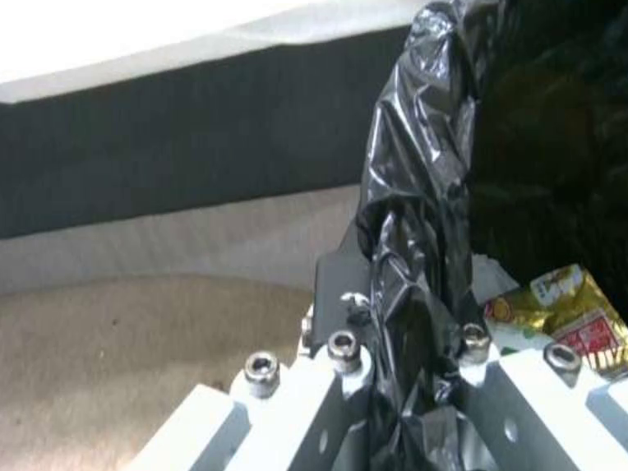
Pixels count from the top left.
the surface at (306, 92) → the surface at (122, 134) length = 17 cm.
the surface at (268, 137) distance to camera = 38 cm.
depth margin the surface at (46, 344) over the surface at (306, 92) = 27 cm.
